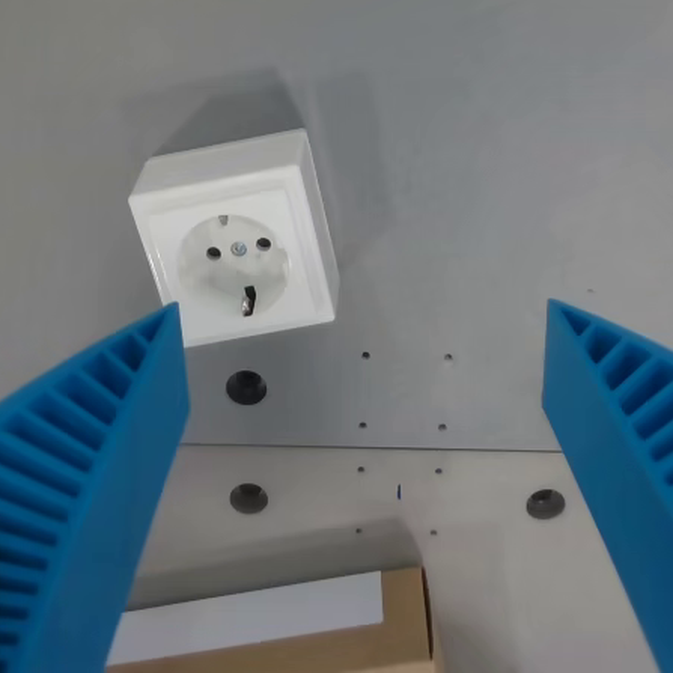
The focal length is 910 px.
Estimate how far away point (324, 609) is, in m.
0.431
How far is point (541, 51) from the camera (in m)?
0.339
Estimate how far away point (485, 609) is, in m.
0.463
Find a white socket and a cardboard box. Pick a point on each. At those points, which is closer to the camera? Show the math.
White socket: pixel (231, 222), depth ≈ 32.8 cm
Cardboard box: pixel (402, 643), depth ≈ 40.3 cm
Depths: 32.8 < 40.3
Closer: white socket
